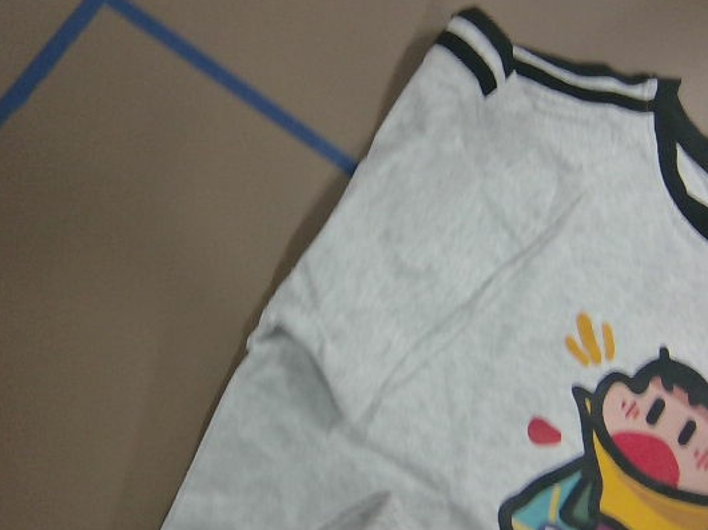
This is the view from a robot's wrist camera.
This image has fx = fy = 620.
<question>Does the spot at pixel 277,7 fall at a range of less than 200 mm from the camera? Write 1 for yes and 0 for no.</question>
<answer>0</answer>
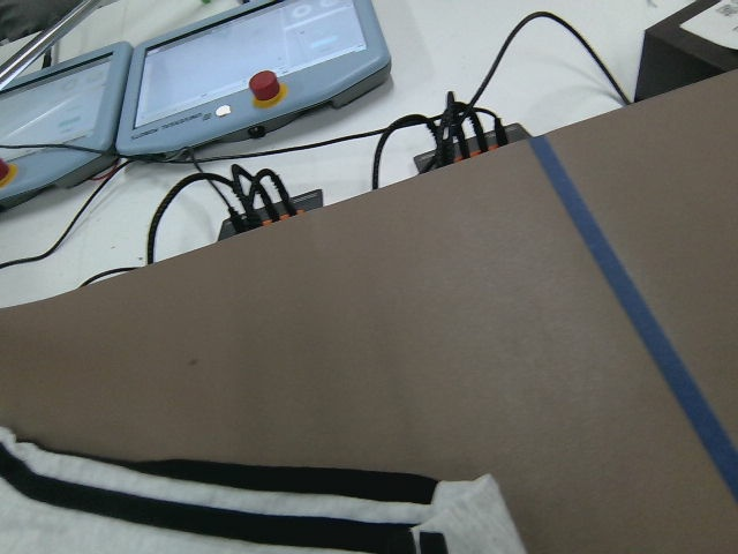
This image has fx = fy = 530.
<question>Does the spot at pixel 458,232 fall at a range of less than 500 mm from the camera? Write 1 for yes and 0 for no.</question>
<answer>1</answer>
